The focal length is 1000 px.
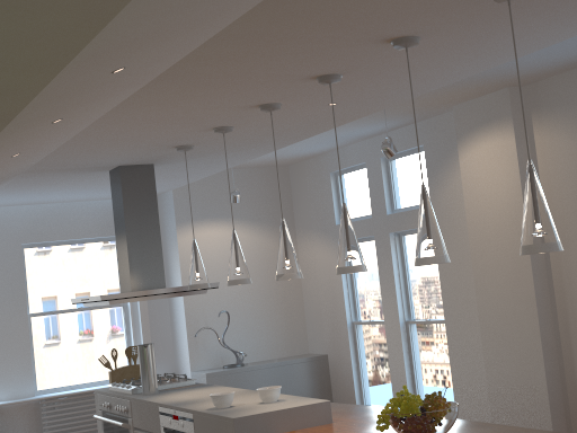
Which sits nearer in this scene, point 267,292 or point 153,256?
point 153,256

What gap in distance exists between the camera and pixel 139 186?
7643mm

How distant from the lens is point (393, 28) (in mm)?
4119

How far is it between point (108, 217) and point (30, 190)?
1717 millimetres

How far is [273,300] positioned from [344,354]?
40.4 inches

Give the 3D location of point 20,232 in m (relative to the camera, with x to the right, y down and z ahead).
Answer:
(-2.61, 0.16, 9.86)

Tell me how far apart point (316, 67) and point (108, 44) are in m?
1.87

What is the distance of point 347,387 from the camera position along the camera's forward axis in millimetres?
9749

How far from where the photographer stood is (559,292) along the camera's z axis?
22.5ft

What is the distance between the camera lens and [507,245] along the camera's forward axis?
7145 millimetres

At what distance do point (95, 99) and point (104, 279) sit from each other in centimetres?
609

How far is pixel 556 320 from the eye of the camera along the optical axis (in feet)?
22.7

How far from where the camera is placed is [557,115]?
674 centimetres

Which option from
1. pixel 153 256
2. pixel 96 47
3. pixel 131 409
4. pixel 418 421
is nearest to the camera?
pixel 96 47

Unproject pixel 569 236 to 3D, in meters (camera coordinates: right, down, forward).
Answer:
(1.91, 0.13, 6.73)

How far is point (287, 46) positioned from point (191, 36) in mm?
700

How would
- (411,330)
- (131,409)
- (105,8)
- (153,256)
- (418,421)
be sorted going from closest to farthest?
(105,8) → (418,421) → (131,409) → (153,256) → (411,330)

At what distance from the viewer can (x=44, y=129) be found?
15.7 ft

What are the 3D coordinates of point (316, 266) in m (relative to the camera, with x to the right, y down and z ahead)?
(0.28, 0.51, 10.17)

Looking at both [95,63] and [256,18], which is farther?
[256,18]

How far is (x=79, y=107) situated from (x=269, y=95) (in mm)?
1210

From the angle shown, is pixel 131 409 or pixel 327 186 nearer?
pixel 131 409

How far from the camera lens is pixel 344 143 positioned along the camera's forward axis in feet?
30.2
